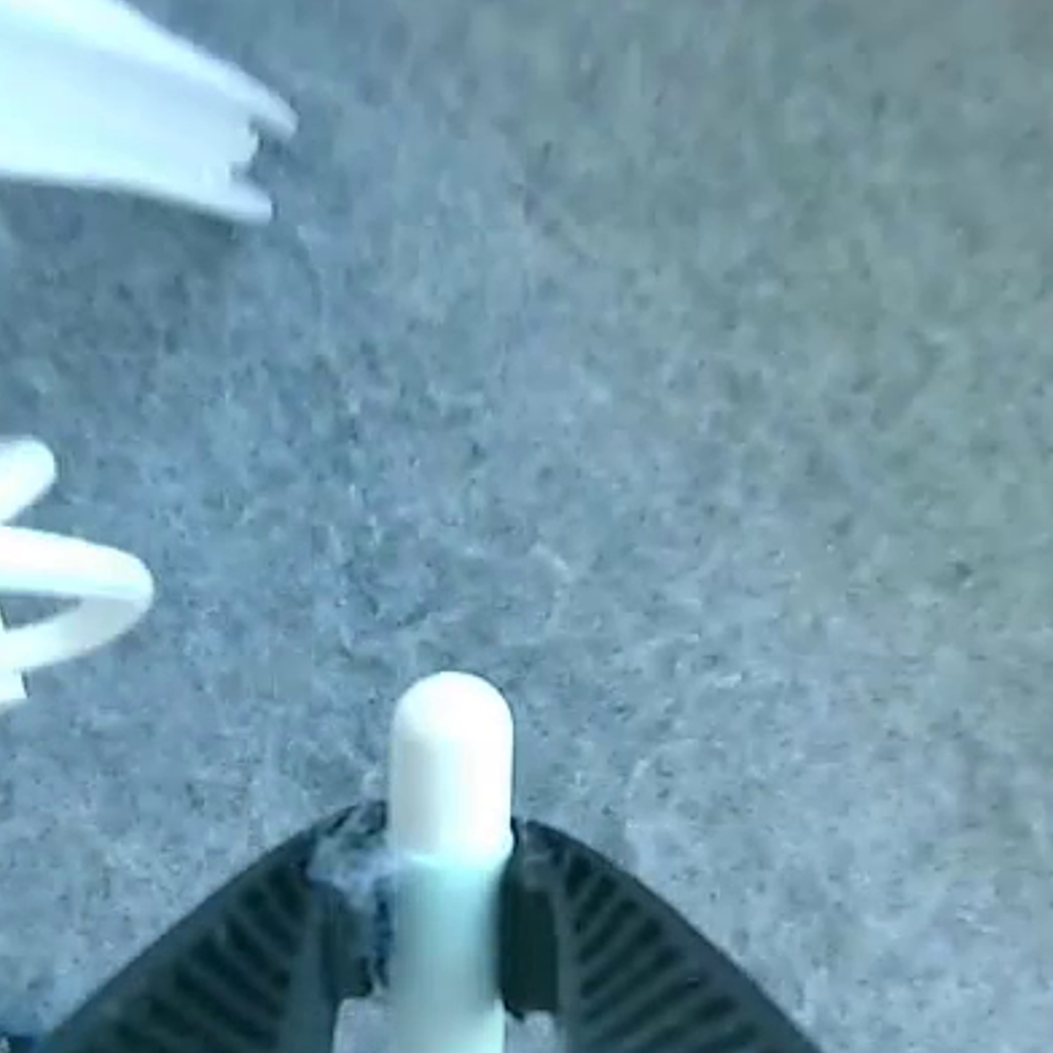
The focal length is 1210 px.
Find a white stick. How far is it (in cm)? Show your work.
Location: (449, 758)
Edges: (390, 965), (495, 965)
Apparent size = 495 − 390 = 105 px
Real size ≈ 1.1 cm
Distance from the camera = focal length × real size ÷ apparent size = 1210 × 1.1 ÷ 105 = 12.7 cm
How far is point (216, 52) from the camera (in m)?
0.25
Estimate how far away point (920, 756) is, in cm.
25.5
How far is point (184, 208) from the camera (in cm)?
24.3
